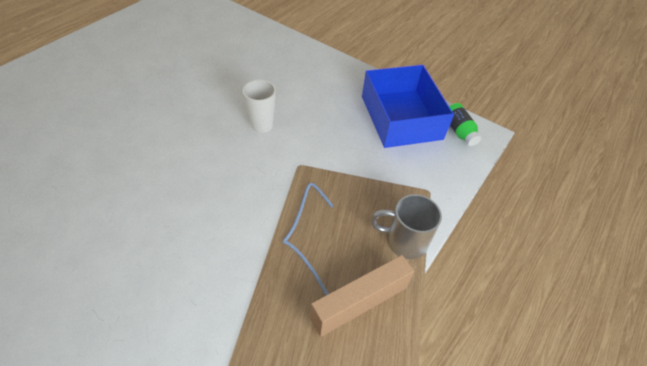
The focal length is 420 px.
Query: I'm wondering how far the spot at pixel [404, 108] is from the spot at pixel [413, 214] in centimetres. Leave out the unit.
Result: 33
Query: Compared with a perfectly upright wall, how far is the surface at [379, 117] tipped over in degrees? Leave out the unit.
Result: 0
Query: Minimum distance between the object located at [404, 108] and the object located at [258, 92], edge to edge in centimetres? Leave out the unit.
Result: 22
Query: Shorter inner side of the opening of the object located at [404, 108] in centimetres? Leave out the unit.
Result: 14
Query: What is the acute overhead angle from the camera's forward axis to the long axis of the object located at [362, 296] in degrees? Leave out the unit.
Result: 56
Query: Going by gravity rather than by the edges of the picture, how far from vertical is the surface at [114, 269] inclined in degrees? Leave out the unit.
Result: 90
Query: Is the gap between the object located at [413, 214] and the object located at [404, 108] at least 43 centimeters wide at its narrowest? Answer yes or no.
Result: No
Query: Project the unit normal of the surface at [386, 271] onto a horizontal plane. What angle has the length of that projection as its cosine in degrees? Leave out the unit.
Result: 90
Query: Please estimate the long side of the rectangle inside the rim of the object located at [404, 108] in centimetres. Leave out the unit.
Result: 17
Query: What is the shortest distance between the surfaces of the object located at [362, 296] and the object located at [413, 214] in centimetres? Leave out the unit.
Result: 3
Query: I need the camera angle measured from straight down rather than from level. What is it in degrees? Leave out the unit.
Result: 39
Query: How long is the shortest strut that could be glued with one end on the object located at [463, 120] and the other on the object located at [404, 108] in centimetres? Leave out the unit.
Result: 2
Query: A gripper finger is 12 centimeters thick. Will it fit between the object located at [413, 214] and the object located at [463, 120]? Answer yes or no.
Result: Yes
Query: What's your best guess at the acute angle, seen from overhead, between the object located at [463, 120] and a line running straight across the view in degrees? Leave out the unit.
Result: 73
